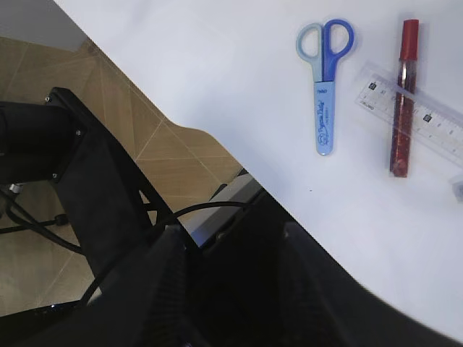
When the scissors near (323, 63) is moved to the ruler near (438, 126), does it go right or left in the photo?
right
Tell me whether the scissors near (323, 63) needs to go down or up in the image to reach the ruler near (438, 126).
down
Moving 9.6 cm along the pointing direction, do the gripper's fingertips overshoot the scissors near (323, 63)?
no
